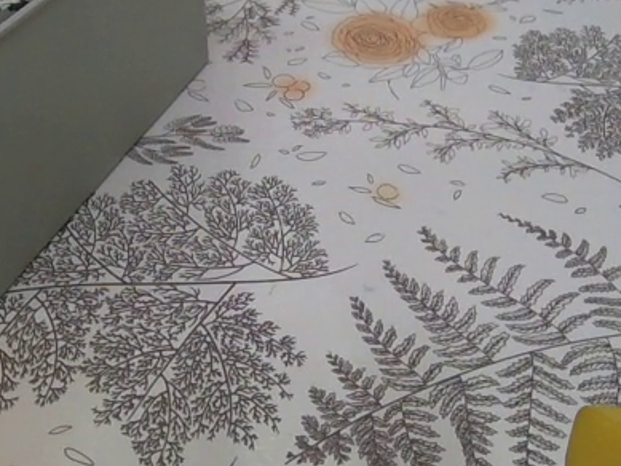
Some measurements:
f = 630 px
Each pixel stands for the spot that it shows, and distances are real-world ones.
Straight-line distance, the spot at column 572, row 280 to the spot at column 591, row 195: 4 cm.
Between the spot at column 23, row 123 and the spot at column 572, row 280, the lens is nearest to the spot at column 23, row 123.
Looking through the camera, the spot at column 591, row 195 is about 23 cm away.
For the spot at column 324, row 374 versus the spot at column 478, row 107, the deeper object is the spot at column 478, row 107.
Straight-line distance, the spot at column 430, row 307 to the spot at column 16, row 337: 13 cm.
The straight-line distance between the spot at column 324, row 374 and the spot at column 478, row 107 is 13 cm.
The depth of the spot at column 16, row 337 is 18 cm.
